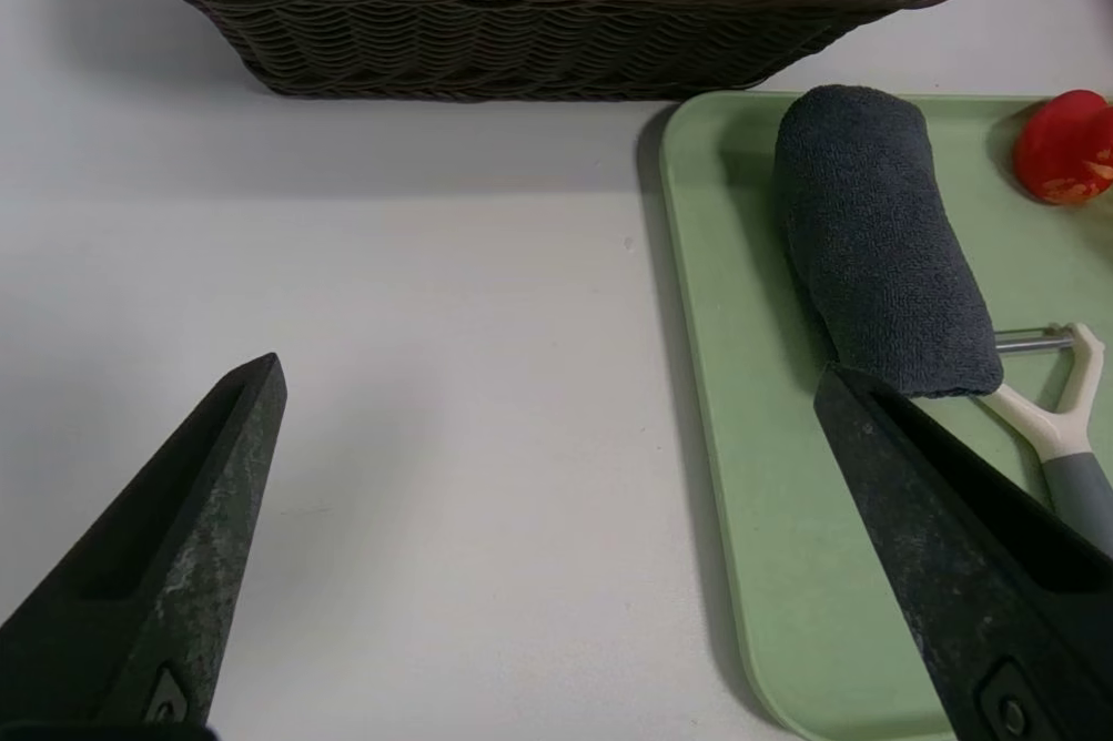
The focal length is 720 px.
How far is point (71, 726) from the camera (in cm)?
5.8
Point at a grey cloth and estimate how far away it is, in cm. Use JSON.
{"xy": [871, 242], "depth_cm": 26.4}
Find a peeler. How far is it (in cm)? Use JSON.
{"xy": [1053, 428], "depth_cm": 28.2}
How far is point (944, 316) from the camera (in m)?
0.254
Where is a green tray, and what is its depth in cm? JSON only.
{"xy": [1068, 262], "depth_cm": 32.4}
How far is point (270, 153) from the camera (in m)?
0.299
